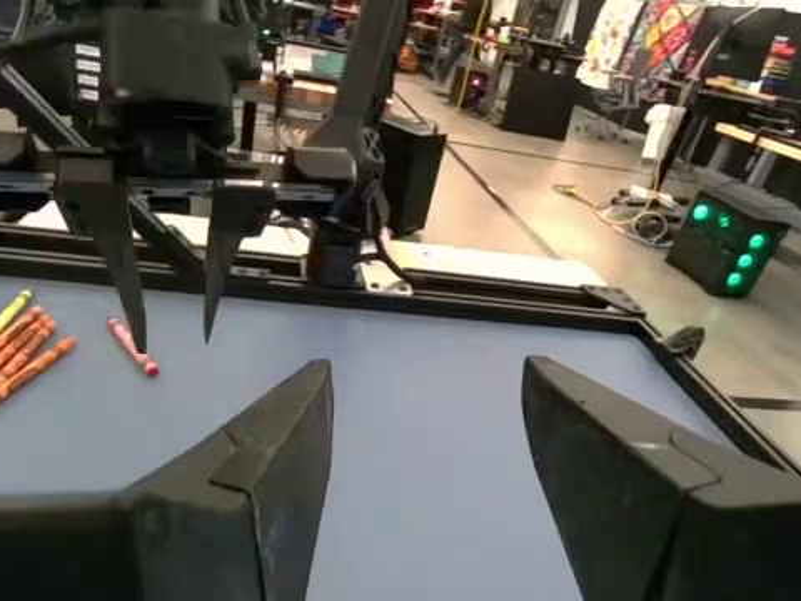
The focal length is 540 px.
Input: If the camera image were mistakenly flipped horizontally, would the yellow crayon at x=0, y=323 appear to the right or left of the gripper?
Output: Right.
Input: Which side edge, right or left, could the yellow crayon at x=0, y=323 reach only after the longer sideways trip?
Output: Right.
